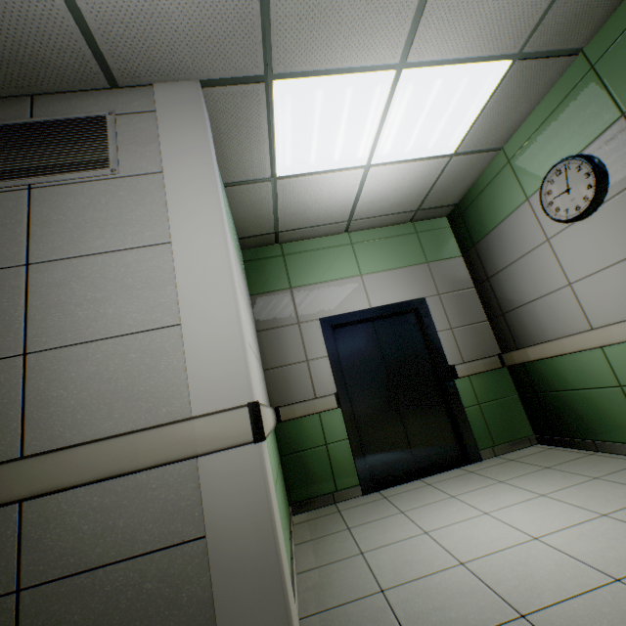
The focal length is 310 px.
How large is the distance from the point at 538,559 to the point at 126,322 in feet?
8.38

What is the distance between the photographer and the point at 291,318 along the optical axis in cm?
408

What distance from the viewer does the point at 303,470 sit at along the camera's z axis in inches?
140

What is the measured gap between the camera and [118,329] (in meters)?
1.59

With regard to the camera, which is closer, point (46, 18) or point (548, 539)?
point (46, 18)

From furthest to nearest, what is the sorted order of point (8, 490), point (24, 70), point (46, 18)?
1. point (24, 70)
2. point (46, 18)
3. point (8, 490)

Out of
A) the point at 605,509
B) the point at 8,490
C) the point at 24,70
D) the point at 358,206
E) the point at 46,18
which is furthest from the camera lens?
the point at 358,206

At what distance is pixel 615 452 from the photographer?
293 centimetres

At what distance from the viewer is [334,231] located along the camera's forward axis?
4402 mm

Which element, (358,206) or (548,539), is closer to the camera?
(548,539)

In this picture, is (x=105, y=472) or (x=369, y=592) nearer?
(x=105, y=472)

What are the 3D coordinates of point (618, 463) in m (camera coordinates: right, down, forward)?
(2.66, 1.31, 2.72)

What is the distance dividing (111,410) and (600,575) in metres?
2.46

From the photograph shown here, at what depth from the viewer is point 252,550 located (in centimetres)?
134

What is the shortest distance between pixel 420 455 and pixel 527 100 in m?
3.90

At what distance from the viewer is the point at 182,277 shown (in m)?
1.68

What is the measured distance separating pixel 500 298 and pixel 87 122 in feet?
14.5

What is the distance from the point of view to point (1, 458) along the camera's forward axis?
54.5 inches

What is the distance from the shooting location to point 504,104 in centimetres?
292

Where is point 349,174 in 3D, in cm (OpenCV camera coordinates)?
(39, -148, 335)

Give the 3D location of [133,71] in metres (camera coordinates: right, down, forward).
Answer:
(-1.13, -1.52, 1.97)

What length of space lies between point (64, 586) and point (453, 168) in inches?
179

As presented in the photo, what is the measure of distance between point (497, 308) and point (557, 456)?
176 centimetres
